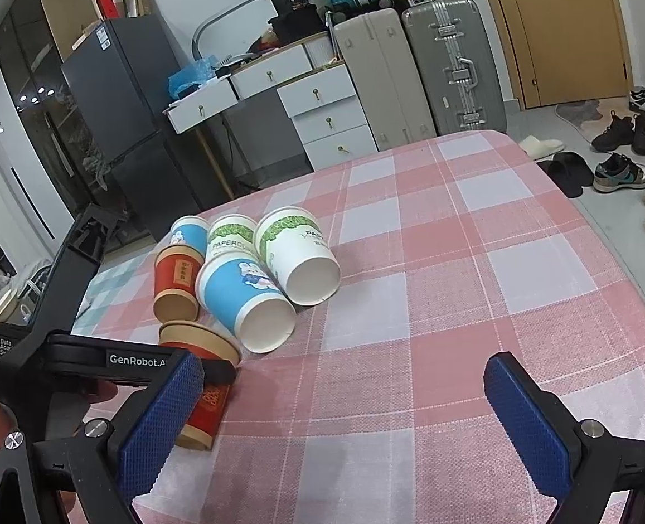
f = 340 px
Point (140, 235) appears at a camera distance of 225.4 centimeters.
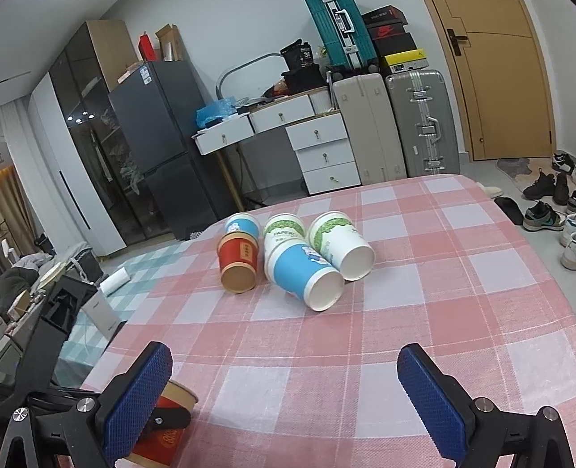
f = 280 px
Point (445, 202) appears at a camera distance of 45.5 centimeters.
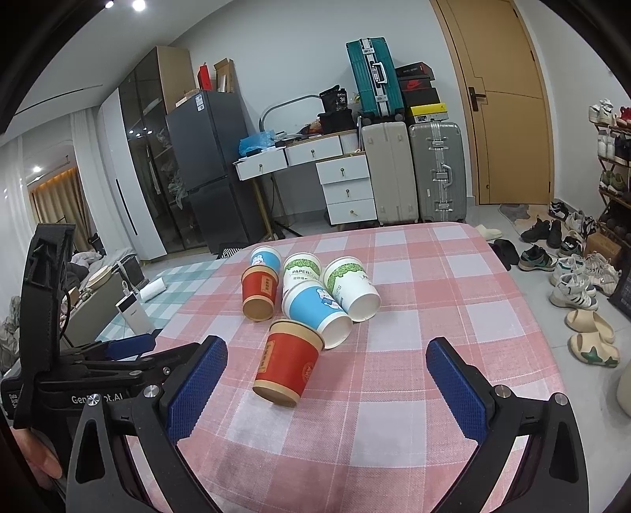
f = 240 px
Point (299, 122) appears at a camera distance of 176.4 centimeters.
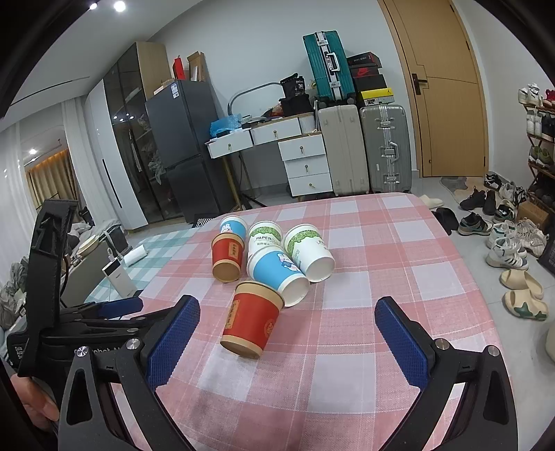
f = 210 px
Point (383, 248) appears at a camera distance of 37.4 centimeters.
